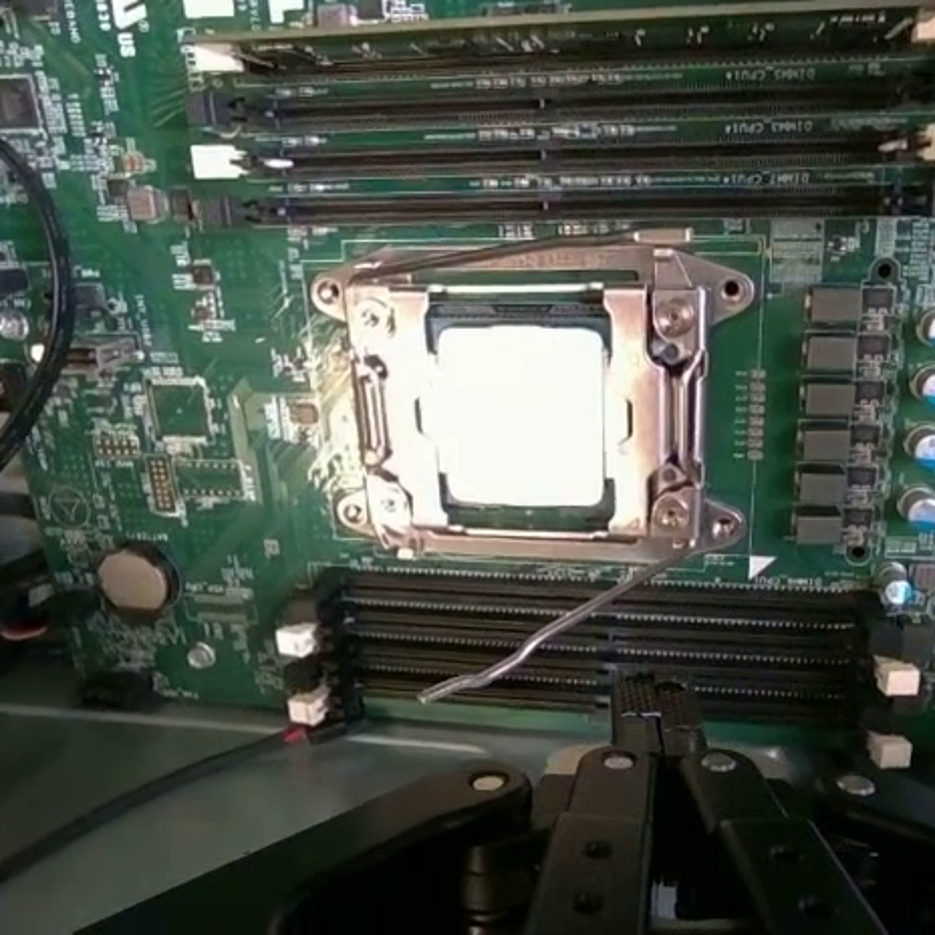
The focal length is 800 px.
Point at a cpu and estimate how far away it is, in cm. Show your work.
Location: (522, 416)
Edge pixels: (512, 325), (512, 506)
Apparent size = 506 - 325 = 181 px
Actual size ≈ 4.3 cm
Distance from the camera = focal length · actual size / apparent size = 800 · 4.3 / 181 = 19.0 cm
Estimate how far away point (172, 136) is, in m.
0.181
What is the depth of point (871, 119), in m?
0.158
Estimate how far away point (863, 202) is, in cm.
16.0
